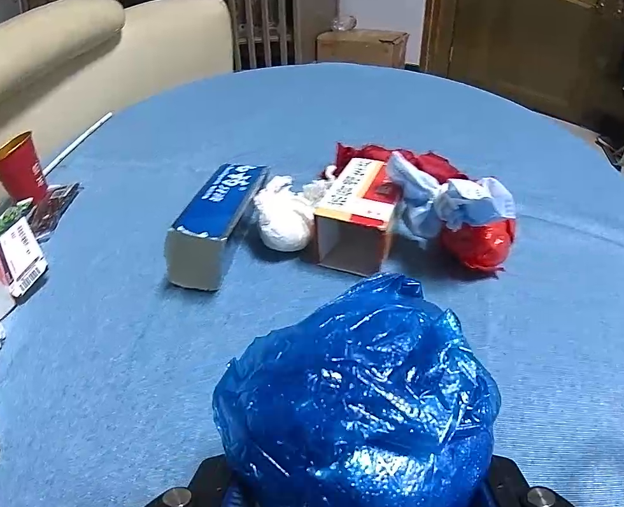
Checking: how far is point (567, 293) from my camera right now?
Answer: ~0.24 m.
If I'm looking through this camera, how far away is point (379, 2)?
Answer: ~2.09 m.
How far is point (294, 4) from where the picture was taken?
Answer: ~1.70 m.
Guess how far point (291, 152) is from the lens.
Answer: ~0.40 m.
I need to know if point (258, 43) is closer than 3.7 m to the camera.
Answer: Yes.
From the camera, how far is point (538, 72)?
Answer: ~2.02 m.
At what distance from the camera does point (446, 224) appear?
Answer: ~0.25 m.
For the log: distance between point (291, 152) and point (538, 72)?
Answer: ~2.41 m.
